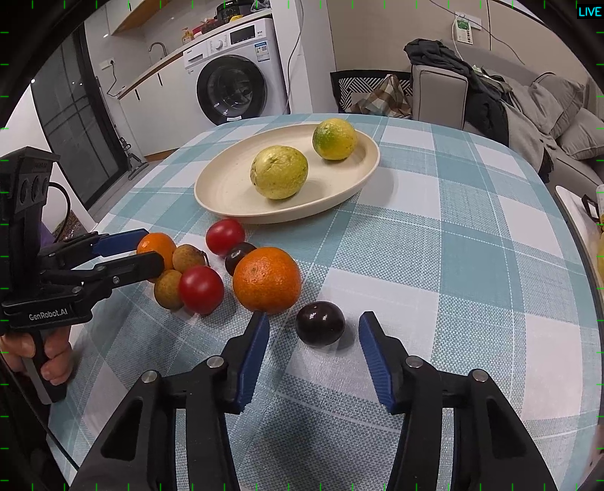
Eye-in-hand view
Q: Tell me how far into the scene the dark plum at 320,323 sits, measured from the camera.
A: 4.5 inches
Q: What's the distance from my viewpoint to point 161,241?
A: 6.1 inches
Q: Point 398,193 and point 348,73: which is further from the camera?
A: point 348,73
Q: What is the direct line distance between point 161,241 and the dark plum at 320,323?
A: 5.5 inches
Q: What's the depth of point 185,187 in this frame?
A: 10.8 inches
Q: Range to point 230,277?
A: 6.6 inches
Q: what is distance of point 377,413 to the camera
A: 3.9 inches
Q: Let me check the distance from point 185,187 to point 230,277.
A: 7.7 inches
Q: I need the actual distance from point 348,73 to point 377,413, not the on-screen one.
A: 65.5 inches
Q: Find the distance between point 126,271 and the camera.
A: 4.6 inches
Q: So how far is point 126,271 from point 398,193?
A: 9.2 inches
